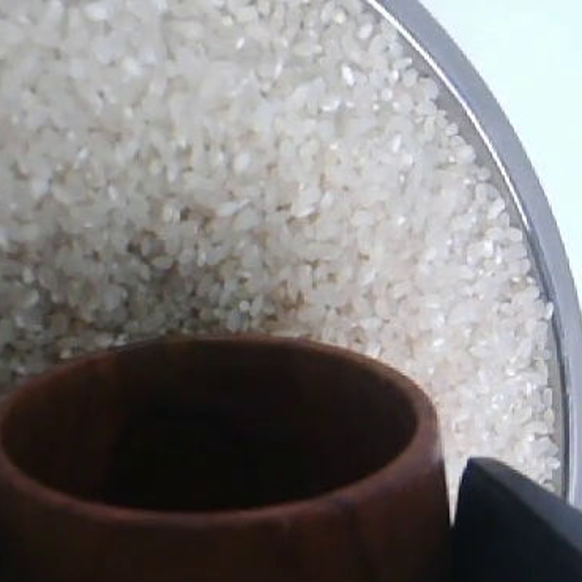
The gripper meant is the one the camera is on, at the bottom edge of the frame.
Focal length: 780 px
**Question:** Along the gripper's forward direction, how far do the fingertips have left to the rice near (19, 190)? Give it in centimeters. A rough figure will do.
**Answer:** Approx. 3cm

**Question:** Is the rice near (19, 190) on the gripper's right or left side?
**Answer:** Left

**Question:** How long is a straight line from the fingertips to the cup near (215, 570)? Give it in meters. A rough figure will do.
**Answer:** Approx. 0.04m

